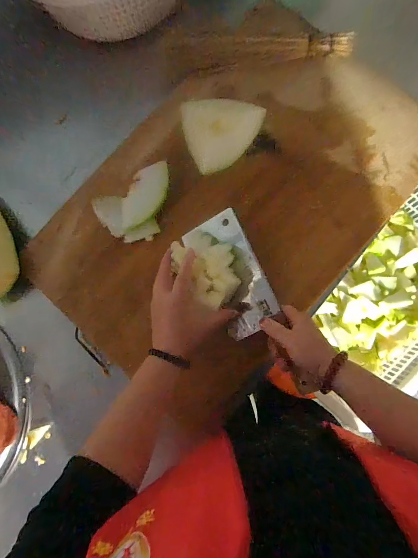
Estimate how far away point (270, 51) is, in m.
0.502
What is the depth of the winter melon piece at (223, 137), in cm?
48.5
